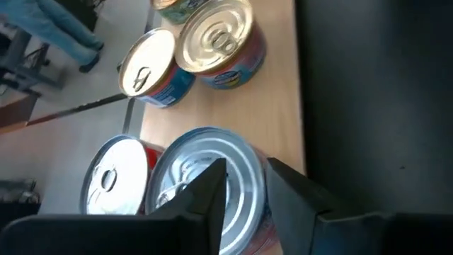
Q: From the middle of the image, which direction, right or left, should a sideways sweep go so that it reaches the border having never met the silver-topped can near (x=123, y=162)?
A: right
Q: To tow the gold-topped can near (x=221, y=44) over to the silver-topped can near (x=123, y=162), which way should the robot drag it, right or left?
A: left
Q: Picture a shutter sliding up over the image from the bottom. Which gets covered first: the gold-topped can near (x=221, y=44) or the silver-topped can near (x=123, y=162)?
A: the silver-topped can
